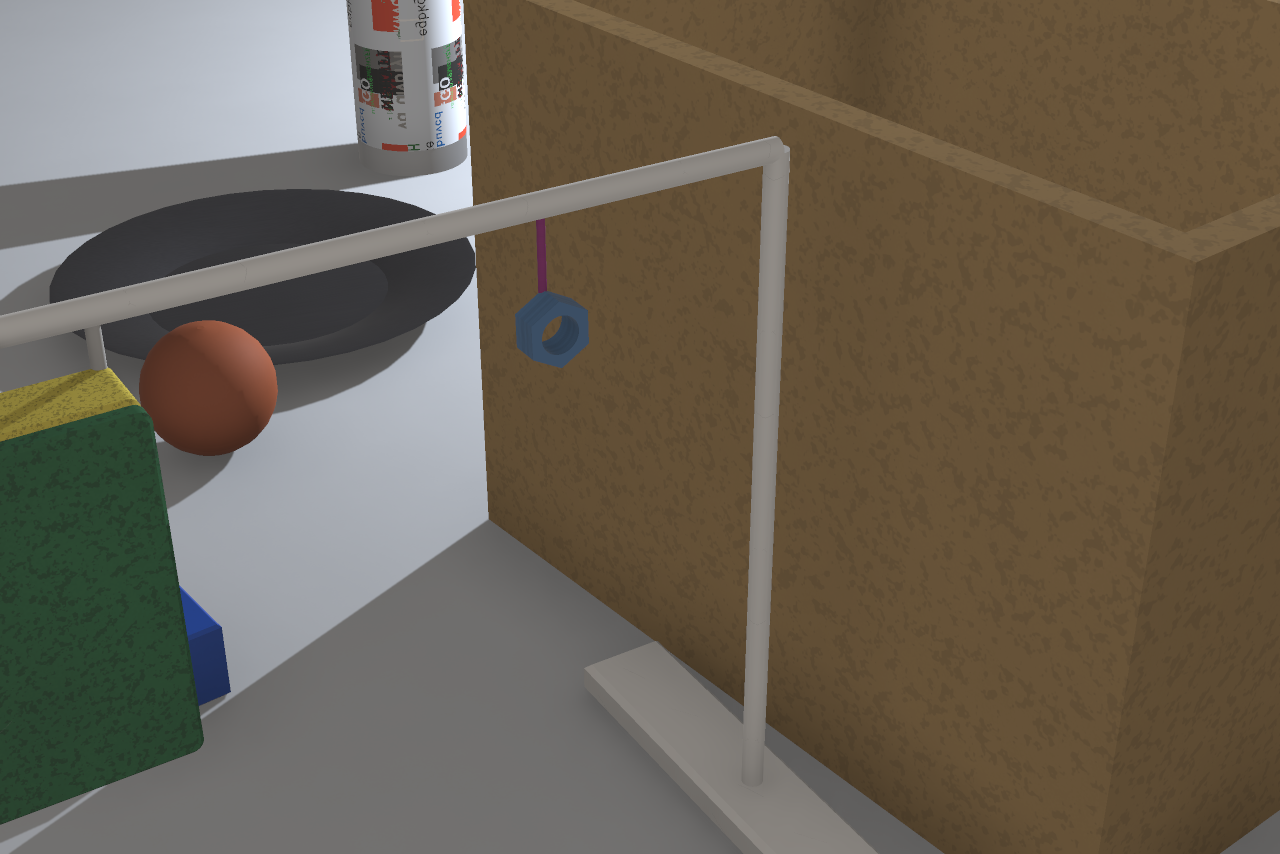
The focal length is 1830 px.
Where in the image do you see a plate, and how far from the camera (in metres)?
(279, 308), 0.889 metres

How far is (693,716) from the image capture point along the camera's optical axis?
1.988 ft

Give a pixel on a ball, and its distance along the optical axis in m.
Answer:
(208, 388), 0.741 m

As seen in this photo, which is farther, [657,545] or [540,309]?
[657,545]

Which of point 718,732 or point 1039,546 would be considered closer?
point 1039,546

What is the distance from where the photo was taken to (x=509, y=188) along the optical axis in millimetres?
642

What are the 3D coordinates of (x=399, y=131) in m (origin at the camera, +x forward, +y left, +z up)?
(1.034, 0.136, 0.167)

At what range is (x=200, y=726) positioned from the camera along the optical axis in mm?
423

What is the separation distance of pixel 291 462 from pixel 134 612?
0.374 metres

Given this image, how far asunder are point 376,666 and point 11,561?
280 millimetres

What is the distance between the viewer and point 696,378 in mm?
590

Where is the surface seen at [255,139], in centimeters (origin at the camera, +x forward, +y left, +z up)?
(109.8, 23.1, 17.2)

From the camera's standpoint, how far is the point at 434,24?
101.0 cm

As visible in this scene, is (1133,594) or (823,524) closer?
(1133,594)

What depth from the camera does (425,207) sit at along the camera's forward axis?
1.008 metres

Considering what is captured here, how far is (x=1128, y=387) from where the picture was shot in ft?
1.473

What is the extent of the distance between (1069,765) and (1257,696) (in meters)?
0.070

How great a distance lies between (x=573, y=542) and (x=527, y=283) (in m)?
0.101

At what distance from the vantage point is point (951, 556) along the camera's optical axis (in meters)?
0.520
